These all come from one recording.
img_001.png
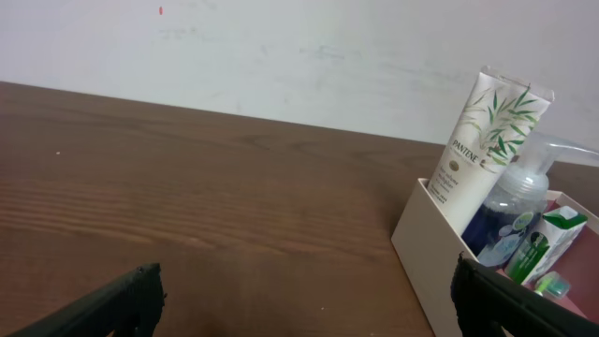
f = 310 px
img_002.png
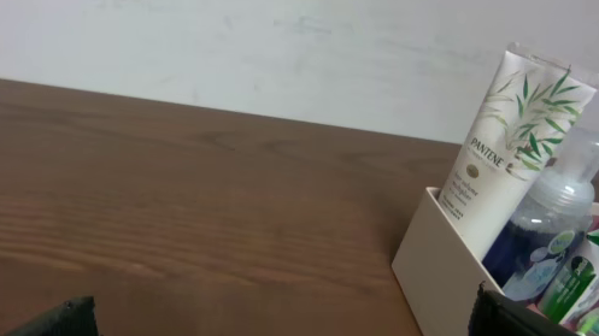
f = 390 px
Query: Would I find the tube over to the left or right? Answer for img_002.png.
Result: Right.
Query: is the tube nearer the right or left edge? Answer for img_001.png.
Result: Right.
